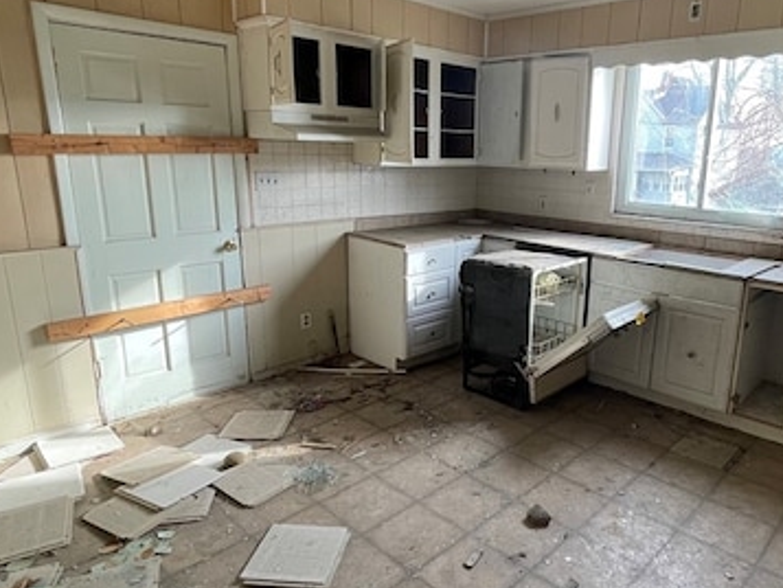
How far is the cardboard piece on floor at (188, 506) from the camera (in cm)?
245.1
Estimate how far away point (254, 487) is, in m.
2.643
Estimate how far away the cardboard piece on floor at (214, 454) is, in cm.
294.5
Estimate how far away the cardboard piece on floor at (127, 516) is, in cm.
237.5
